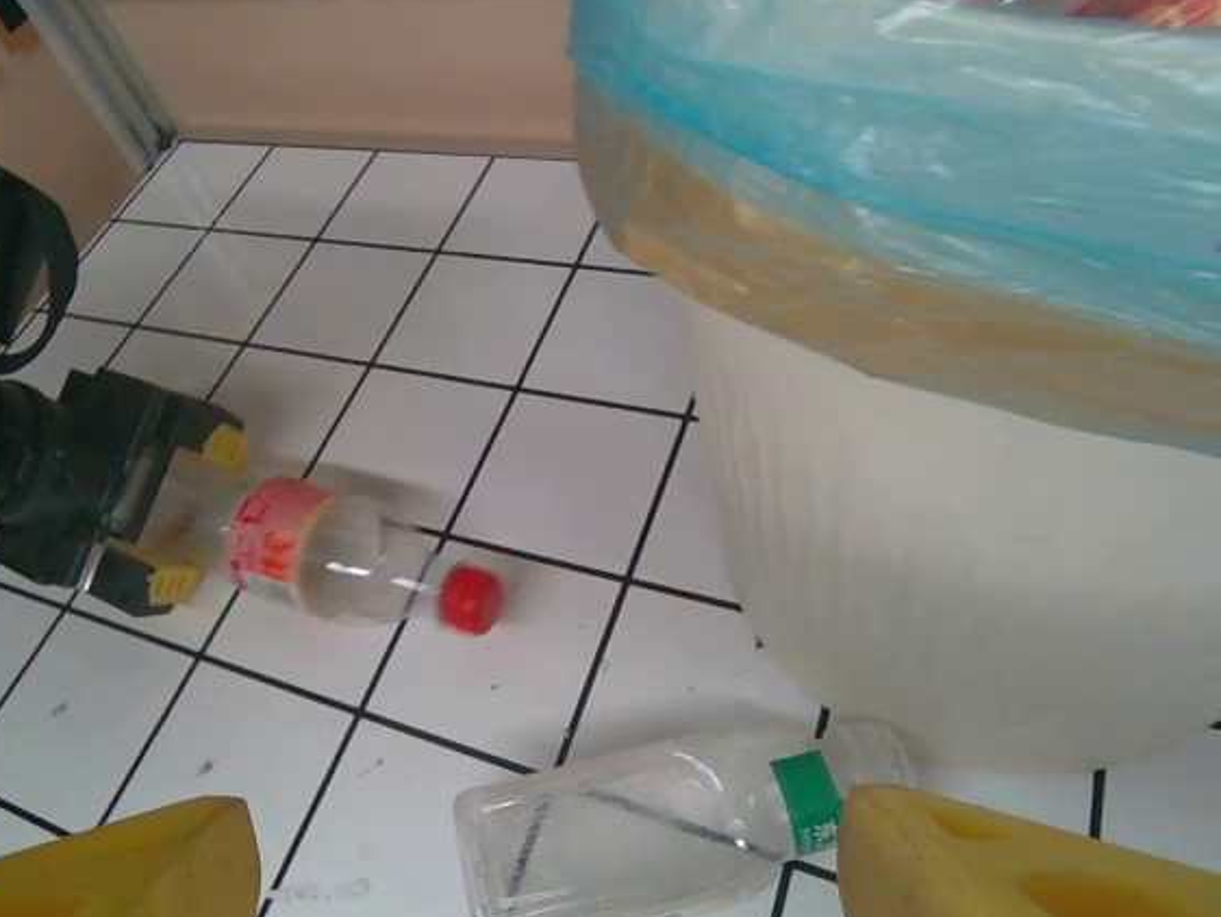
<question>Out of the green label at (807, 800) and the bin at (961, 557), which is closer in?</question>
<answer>bin</answer>
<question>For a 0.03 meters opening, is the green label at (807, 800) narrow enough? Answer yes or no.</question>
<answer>Yes.</answer>
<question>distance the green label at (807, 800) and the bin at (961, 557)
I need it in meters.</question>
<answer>0.134</answer>
